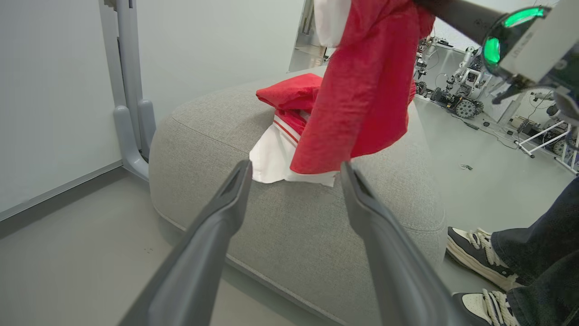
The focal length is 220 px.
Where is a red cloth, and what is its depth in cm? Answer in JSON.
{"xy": [356, 125], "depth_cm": 21.8}
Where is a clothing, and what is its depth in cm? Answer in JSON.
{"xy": [537, 249], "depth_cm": 52.9}
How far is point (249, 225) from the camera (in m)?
0.356
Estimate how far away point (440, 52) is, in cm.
326.0
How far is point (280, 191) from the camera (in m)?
0.330
